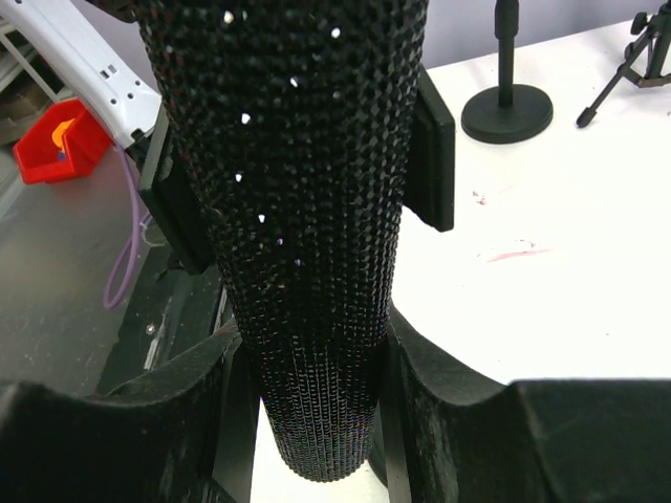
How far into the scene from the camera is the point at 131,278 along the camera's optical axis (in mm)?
538

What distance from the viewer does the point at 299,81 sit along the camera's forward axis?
0.054m

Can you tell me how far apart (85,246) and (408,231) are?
0.483m

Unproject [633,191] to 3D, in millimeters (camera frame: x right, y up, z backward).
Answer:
(296, 63, -408)

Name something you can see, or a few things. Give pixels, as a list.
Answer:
- red bin (58,141)

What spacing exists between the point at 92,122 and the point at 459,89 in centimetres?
65.3

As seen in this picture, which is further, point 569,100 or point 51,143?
point 51,143

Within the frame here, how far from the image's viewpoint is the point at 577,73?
54.6cm

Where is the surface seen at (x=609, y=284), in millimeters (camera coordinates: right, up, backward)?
(238, -27, -357)

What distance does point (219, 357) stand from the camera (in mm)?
91

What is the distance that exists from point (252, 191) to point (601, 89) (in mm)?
601

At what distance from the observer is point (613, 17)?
634 mm

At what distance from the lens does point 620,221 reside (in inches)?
15.42

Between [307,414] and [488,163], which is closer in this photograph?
[307,414]

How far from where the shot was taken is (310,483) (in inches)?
12.81

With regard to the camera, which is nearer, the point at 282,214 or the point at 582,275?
the point at 282,214

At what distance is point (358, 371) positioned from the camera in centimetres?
8.3

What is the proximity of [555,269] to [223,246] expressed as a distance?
37.7 centimetres
